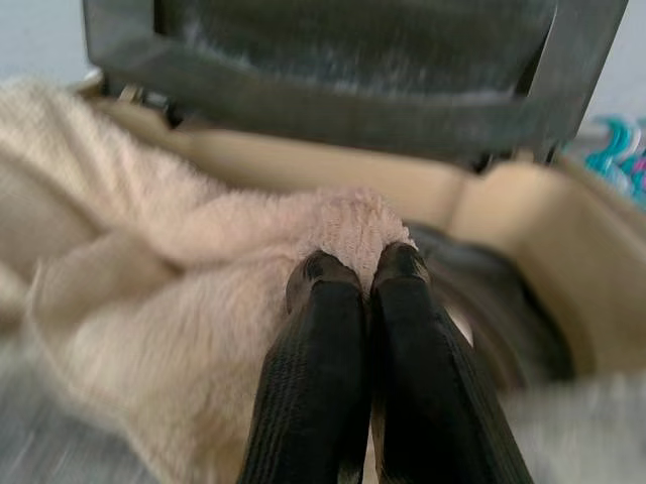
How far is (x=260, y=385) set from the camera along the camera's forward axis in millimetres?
61

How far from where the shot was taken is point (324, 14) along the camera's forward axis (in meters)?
0.32

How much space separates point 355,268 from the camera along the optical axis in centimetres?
8.5

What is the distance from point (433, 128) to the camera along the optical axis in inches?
13.75

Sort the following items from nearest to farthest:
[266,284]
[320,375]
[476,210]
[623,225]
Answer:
1. [320,375]
2. [266,284]
3. [623,225]
4. [476,210]

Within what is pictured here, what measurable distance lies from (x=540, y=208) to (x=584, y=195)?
0.03 m

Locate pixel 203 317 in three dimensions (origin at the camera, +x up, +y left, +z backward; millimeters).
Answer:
(-19, 29, -101)

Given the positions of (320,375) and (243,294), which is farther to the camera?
(243,294)

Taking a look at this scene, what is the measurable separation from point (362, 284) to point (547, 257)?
327mm

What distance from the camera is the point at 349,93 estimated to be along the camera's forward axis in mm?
339

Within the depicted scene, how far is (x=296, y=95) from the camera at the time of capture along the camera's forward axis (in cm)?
34.0

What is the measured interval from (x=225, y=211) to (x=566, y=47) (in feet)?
1.05

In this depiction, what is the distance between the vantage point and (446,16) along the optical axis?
313 mm

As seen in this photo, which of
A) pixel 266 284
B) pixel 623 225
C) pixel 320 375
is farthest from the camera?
pixel 623 225

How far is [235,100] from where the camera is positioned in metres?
0.34

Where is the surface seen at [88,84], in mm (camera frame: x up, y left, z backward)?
(124, 189, -328)

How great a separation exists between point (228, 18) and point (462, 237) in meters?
0.28

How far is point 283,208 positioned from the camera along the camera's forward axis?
112mm

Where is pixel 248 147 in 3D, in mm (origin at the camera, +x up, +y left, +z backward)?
(79, 64, -355)

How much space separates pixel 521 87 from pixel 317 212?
304 millimetres

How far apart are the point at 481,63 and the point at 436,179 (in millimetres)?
101

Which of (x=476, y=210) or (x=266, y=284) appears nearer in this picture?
(x=266, y=284)

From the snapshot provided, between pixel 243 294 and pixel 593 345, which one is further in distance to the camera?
pixel 593 345
